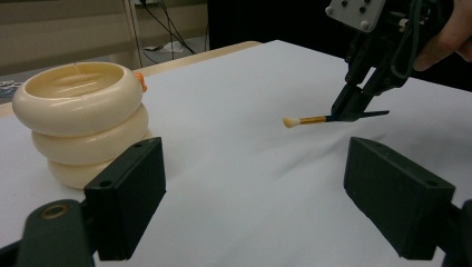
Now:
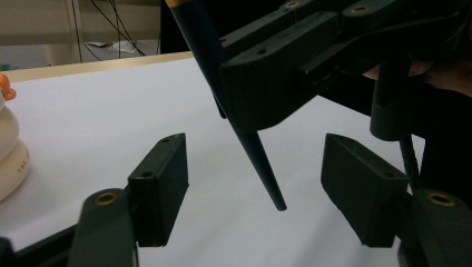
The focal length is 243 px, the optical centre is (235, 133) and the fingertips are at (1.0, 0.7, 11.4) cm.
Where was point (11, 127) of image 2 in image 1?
[142, 119]
